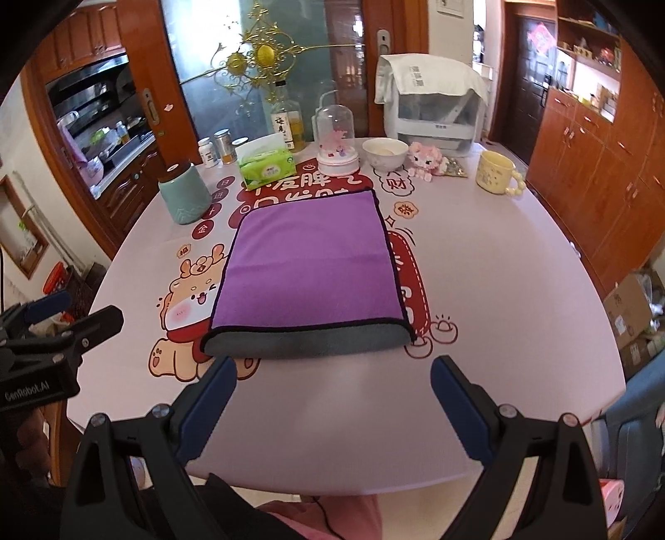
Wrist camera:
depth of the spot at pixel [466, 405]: 8 centimeters.
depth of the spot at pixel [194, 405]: 7 centimeters.
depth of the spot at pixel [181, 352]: 34 centimeters.
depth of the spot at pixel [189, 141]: 70 centimeters.
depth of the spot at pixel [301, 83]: 60 centimeters.
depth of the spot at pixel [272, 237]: 46 centimeters.
